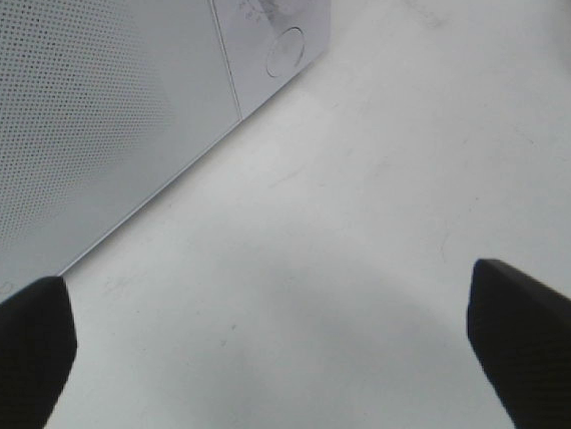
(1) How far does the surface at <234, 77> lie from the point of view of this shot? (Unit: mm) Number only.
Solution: 308
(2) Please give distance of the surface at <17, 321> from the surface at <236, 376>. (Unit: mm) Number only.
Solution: 207
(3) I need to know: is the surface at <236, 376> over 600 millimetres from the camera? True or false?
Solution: False
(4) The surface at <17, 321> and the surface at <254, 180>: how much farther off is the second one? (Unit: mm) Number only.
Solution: 251
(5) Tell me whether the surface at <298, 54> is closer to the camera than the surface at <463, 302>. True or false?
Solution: False
